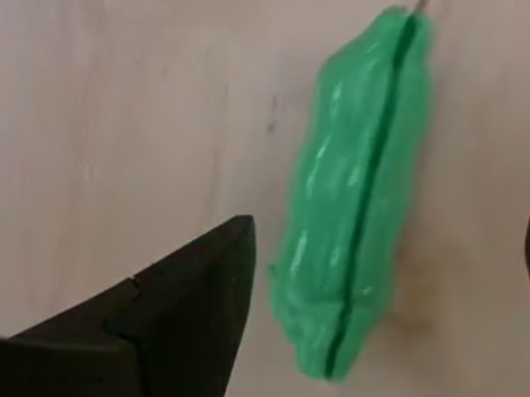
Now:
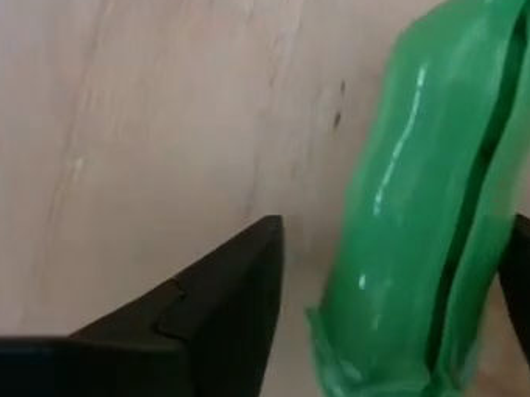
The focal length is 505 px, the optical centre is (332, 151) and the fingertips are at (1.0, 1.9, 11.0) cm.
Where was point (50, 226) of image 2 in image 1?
[68, 221]
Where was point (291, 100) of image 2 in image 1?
[236, 114]
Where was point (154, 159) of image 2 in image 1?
[140, 165]
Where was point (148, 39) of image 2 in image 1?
[130, 78]
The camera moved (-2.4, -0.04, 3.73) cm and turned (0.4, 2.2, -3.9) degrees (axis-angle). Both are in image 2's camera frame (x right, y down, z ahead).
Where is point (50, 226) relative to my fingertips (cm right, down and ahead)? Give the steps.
Same point in image 1: (68, 221)
Lens distortion: small
With the camera's turn undone = (68, 221) rotated by (-0.4, -2.2, 3.9) degrees = (38, 207)
Disparity in y = 207 - 226 = -19 px
Pixels from centre = 207 - 151 = 56 px
Depth = (focal length * move down - pixels from centre * move ahead) / disparity = (505 * (-0.04) - 56 * 3.73) / (-19) = (-20.2 - 208.88) / (-19) = -229.08 / (-19) = 12.1 cm
Right of the camera = (x - centre x) * depth / focal length = (50 - 332) * 12.1 / 505 = -6.8 cm
Down from the camera = (y - centre y) * depth / focal length = (226 - 151) * 12.1 / 505 = 1.8 cm
Offset = (right, down, depth) - fingertips = (-6.8, 1.8, 12.1) - (1.0, 1.9, 11.0) = (-7.8, -0.1, 1.1) cm
Would closing now pinch that exact spot? no
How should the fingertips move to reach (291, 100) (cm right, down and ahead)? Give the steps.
Same point in image 1: (236, 114)
Lens distortion: small
With the camera's turn undone = (236, 114) rotated by (-0.4, -2.2, 3.9) degrees = (218, 110)
Disparity in x = 218 - 291 = -73 px
Pixels from centre = 218 - 332 = -114 px
Depth = (focal length * move right - pixels from centre * move ahead) / disparity = (505 * (-2.4) - (-114) * 3.73) / (-73) = (-1212 - (-425.22)) / (-73) = -786.78 / (-73) = 10.8 cm
Right of the camera = (x - centre x) * depth / focal length = (291 - 332) * 10.8 / 505 = -0.9 cm
Down from the camera = (y - centre y) * depth / focal length = (100 - 151) * 10.8 / 505 = -1.1 cm
Offset = (right, down, depth) - fingertips = (-0.9, -1.1, 10.8) - (1.0, 1.9, 11.0) = (-1.9, -3.0, -0.2) cm
Would closing now pinch that exact spot? no
